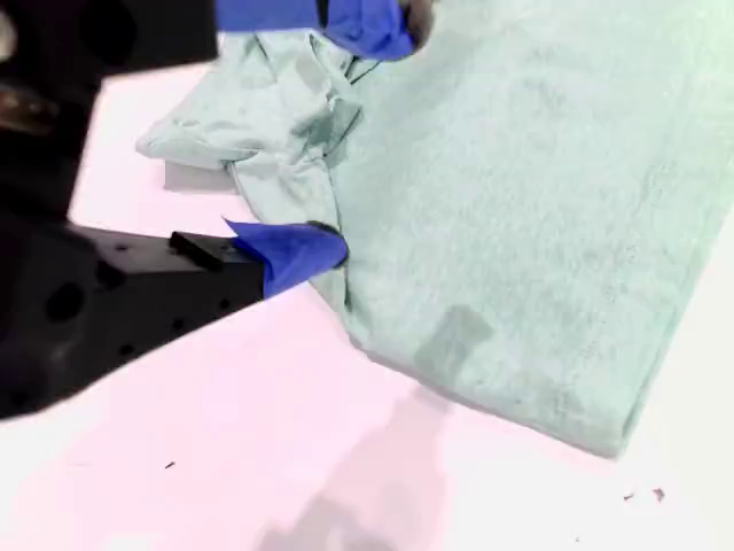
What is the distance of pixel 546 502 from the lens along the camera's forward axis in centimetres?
11.9

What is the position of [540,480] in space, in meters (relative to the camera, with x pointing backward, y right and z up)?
(-0.122, 0.046, -0.054)

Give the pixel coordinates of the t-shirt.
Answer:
[539,219]

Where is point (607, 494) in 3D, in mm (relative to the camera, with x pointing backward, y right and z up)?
(-113, 60, -54)

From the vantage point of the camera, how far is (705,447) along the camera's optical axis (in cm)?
10.7

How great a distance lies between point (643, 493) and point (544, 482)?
0.023 m

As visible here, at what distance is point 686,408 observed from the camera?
11.1 cm

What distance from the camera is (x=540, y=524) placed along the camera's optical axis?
118mm

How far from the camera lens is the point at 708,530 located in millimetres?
101

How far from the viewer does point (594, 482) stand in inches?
4.54

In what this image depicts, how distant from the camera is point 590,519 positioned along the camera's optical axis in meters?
0.113

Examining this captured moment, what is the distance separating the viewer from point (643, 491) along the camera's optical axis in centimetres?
10.9
